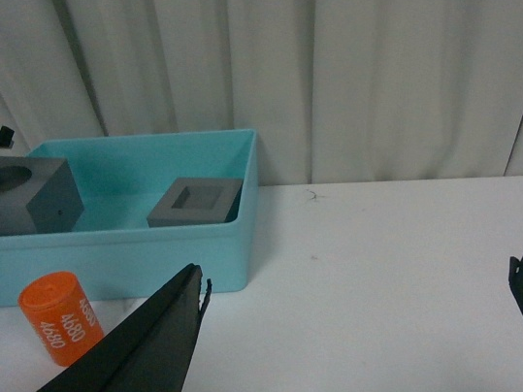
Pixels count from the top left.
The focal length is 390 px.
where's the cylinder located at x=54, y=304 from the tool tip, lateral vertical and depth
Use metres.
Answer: 0.226 meters left, 0.183 meters down, 0.151 meters forward
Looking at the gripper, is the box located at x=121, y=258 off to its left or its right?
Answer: left
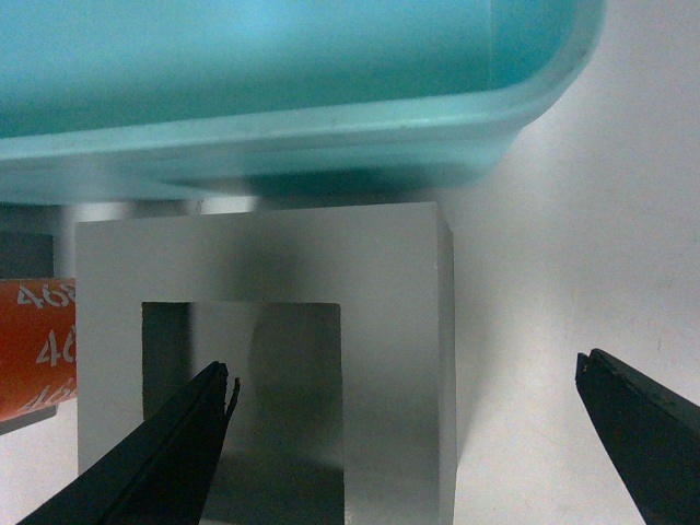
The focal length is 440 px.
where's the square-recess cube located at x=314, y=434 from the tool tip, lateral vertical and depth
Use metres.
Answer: 0.017 meters left, 0.021 meters down, 0.003 meters back
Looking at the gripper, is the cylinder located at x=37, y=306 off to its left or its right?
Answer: left
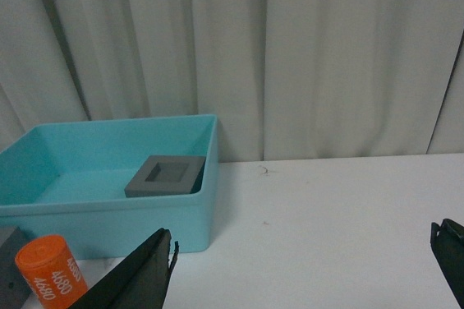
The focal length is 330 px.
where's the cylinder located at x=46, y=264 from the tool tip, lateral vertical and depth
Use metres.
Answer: 0.226 meters left, 0.185 meters down, 0.151 meters forward
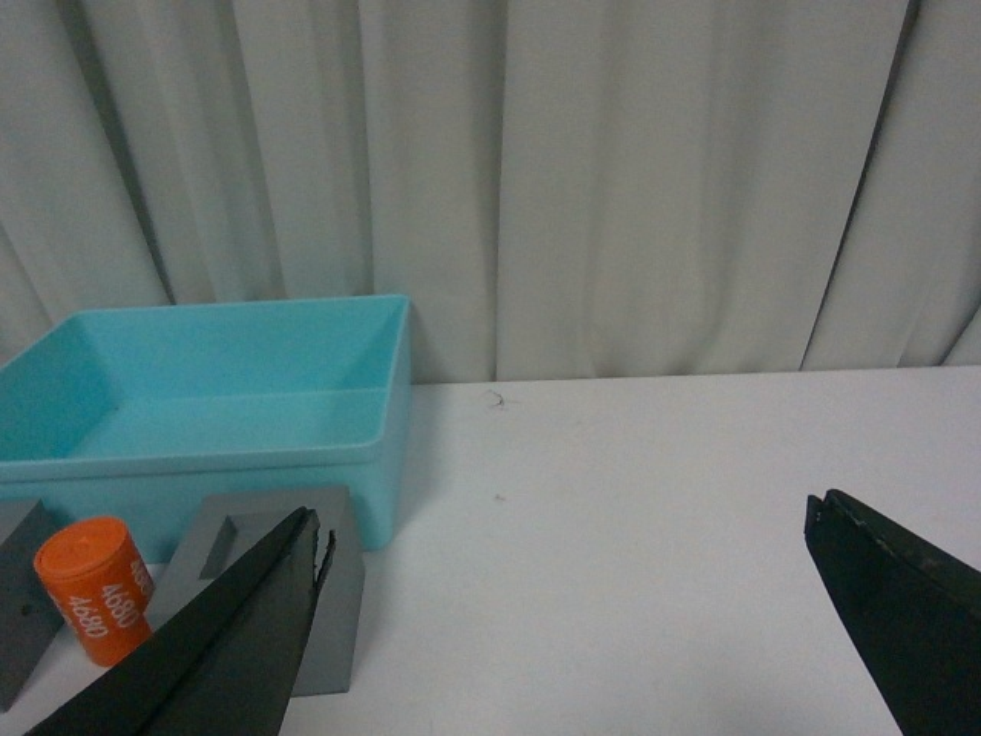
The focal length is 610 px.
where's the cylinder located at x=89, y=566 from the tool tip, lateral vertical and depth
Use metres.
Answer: 0.226 meters left, 0.184 meters down, 0.155 meters forward
